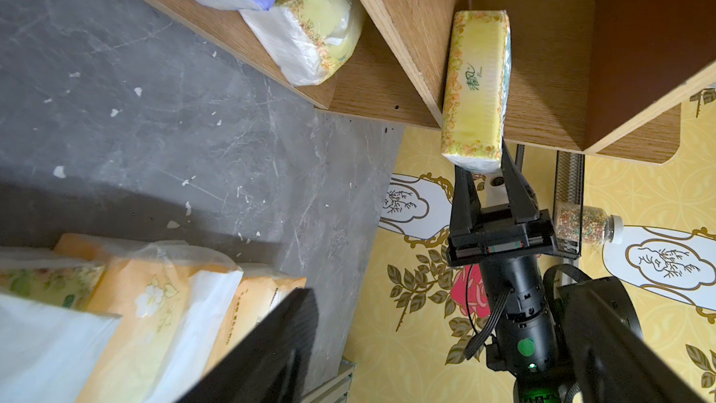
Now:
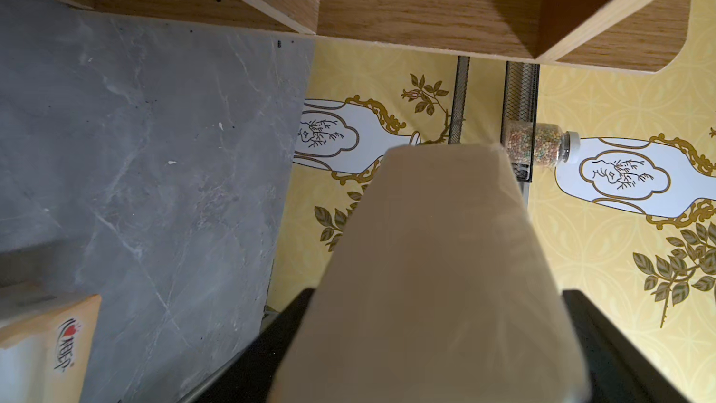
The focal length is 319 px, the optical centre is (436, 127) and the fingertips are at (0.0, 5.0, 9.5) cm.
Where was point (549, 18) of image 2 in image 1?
[590, 128]
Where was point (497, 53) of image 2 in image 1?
[558, 146]
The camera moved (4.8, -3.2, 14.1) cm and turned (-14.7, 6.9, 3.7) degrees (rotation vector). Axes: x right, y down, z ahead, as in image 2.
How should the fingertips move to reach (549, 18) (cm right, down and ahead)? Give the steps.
Match in image 1: (590, 128)
Lens distortion: small, but non-square pixels can throw off triangulation
Estimated depth ≈ 17.7 cm
Right of the camera ≈ 6.3 cm
Down from the camera ≈ -5.7 cm
From the fingertips = (right, down, depth) − fingertips = (6.3, -5.7, 17.7) − (0.0, 5.0, 9.5) = (6.3, -10.7, 8.2) cm
Between the fingers? no
